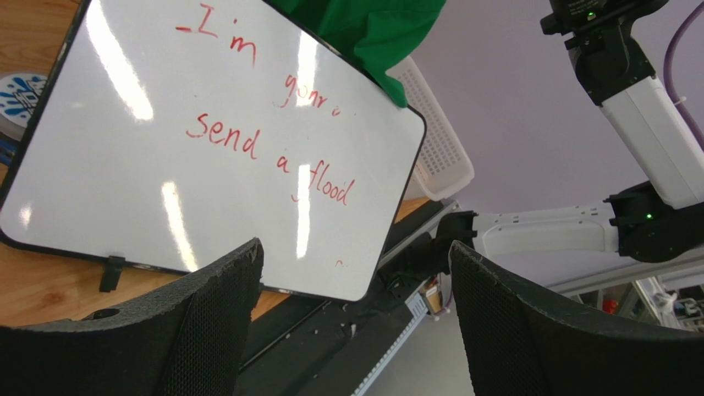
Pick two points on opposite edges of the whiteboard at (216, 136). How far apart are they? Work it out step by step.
True size ≈ 42.3 cm
Opposite edges: (38, 107), (411, 168)
Size in pixels = √((411 - 38)² + (168 - 107)²) = 378 px
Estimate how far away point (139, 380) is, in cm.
6.5
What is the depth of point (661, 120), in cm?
37.7
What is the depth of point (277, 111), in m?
0.398
